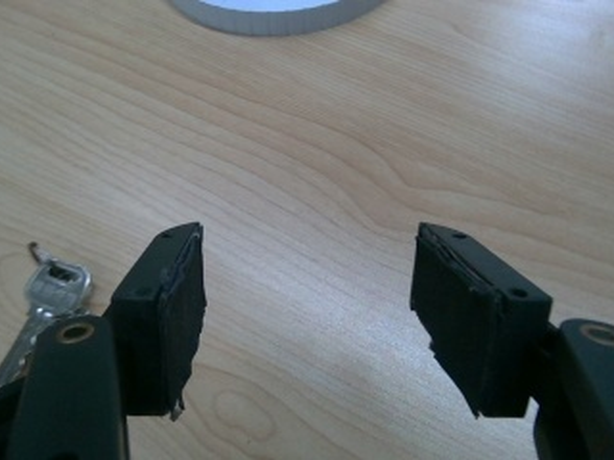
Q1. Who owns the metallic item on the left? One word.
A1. Unknown

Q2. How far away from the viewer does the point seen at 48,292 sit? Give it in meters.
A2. 0.161

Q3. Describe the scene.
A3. Two black gripper fingers are held open above a light wood-grain surface. Something metallic that looks like a key lies at the left, partly hidden behind a finger. At the top edge, part of a round grey object with a pale top is visible.

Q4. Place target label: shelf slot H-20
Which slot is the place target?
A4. The place target is shelf slot H-20.

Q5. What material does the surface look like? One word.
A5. Wood

